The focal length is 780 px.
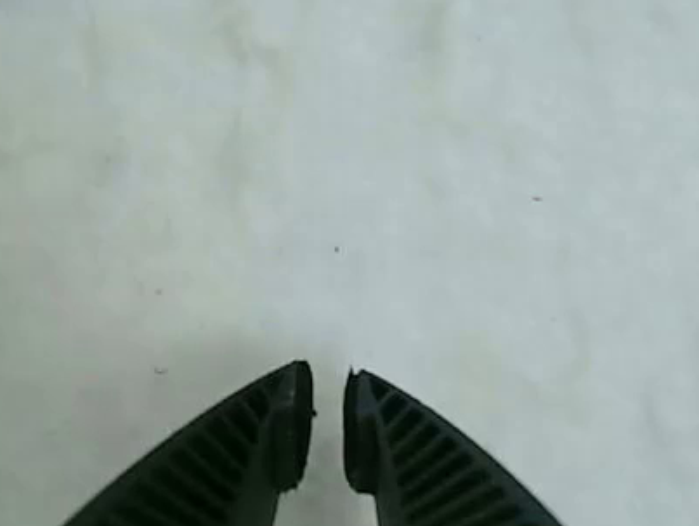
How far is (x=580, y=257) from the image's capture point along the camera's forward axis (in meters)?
0.163

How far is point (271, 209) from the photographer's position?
0.542 ft

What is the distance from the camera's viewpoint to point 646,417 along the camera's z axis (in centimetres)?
15.7

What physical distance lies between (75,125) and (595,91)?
0.111 metres

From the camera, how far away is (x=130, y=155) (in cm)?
16.8

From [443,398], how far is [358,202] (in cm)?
4.5

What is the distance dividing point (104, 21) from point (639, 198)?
120 millimetres

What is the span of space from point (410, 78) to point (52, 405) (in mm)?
101

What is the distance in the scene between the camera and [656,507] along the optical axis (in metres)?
0.155

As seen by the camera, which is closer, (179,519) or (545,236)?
(179,519)

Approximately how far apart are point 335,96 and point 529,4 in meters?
0.046

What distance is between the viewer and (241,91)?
0.555 ft

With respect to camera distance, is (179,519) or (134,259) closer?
(179,519)

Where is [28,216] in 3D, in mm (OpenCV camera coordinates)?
(-67, -10, 167)

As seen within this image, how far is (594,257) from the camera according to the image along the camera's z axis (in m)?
0.163

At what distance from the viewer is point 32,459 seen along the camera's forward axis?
15.9cm

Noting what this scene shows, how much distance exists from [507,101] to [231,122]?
0.059 metres

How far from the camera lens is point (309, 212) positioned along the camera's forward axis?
0.165m

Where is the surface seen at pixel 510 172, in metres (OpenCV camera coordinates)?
(0.034, -0.019, 0.166)

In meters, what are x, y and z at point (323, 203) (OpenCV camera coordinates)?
(-0.005, -0.012, 0.165)
